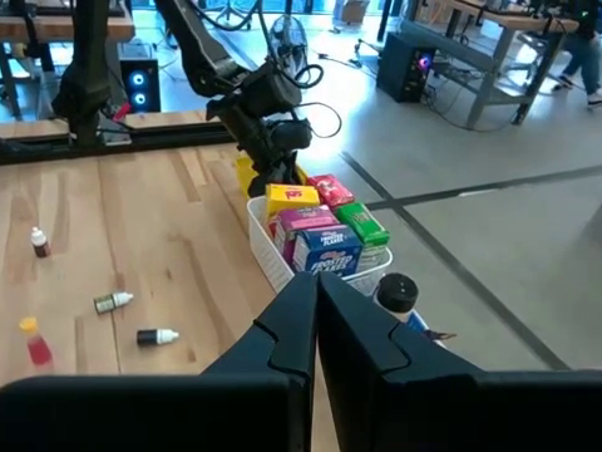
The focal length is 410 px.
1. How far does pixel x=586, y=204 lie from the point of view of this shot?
Roughly 2.622 metres.
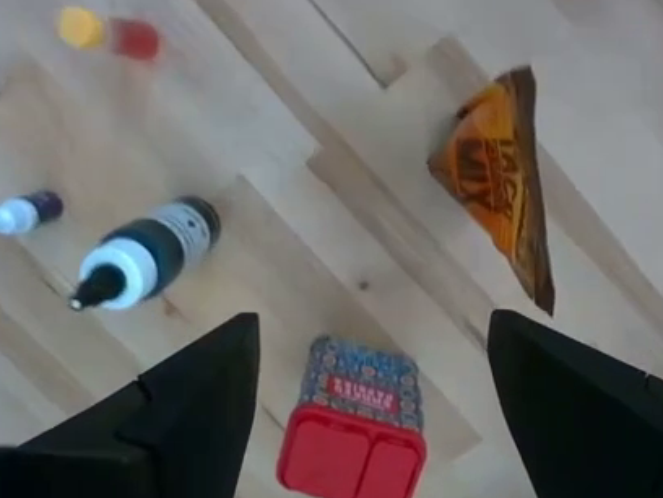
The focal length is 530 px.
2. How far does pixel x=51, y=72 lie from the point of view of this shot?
Roughly 0.291 metres.
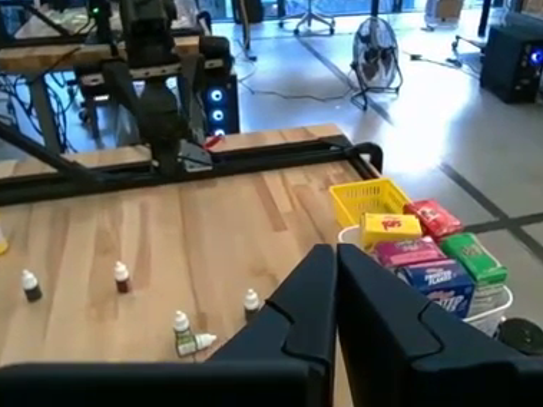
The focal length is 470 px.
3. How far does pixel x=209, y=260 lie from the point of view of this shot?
Roughly 0.714 metres.
